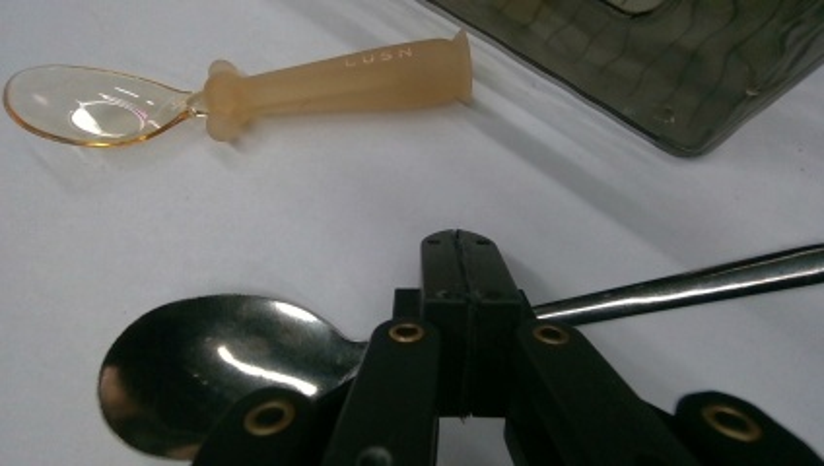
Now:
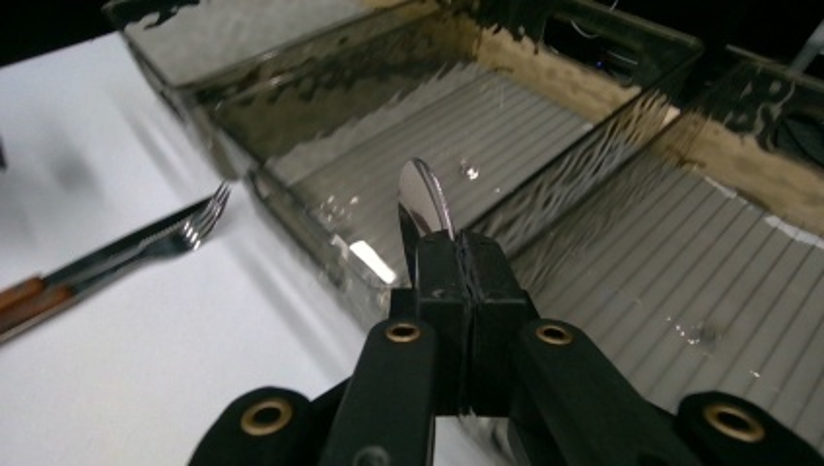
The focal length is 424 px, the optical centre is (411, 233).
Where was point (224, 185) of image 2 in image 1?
out of view
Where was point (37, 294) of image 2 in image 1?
out of view
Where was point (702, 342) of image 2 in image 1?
out of view
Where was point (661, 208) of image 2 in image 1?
out of view
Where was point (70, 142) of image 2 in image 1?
out of view
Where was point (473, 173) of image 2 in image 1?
out of view
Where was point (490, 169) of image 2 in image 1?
out of view
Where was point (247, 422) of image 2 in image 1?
on the gripper
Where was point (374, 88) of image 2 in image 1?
out of view
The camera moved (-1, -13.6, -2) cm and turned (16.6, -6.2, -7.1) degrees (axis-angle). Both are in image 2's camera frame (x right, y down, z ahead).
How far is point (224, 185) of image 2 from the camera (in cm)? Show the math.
In image 1: out of view, so can't triangulate
Depth by eye ≈ 29.8 cm
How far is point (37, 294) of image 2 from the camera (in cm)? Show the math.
In image 1: out of view, so can't triangulate
Depth by eye ≈ 23.8 cm
